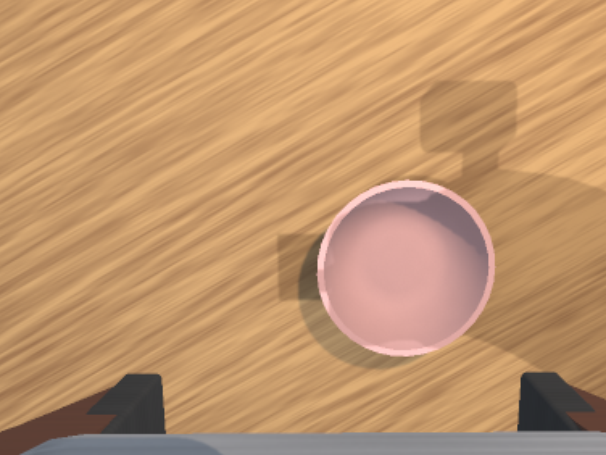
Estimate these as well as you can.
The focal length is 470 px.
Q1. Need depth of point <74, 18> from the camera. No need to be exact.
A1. 23 cm

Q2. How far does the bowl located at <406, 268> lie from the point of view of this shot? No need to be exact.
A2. 23 cm

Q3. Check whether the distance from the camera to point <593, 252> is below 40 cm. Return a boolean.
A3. true

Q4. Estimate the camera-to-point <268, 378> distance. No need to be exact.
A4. 25 cm

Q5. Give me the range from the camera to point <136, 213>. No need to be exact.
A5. 24 cm

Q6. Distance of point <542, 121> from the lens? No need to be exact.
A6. 23 cm

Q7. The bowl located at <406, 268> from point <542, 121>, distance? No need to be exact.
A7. 10 cm

